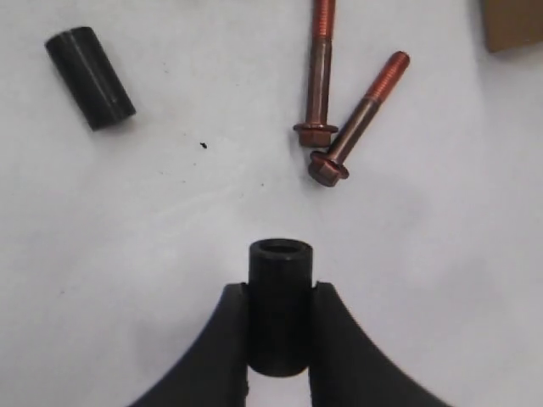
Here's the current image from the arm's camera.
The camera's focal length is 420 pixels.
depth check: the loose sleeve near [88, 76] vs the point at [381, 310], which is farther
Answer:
The point at [381, 310]
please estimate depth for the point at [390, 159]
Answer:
0.212 m
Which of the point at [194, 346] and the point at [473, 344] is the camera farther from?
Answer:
The point at [473, 344]
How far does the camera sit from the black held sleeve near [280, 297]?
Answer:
0.104 m
